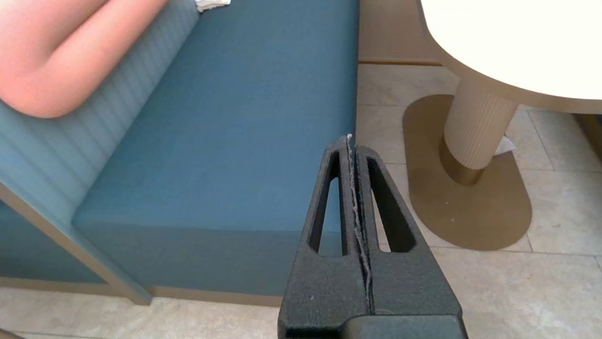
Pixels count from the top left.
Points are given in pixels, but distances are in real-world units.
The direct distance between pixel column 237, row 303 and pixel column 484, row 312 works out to 65.0 cm.
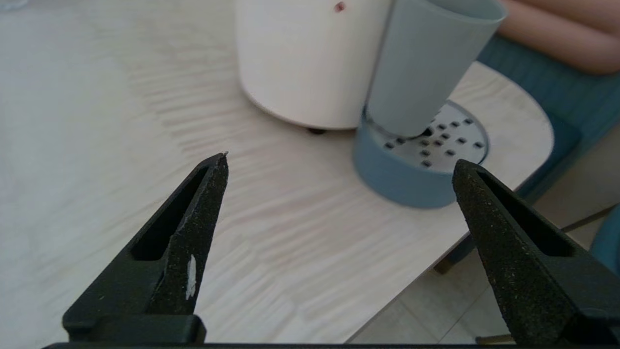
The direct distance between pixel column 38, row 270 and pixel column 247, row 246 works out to 14.6 cm.
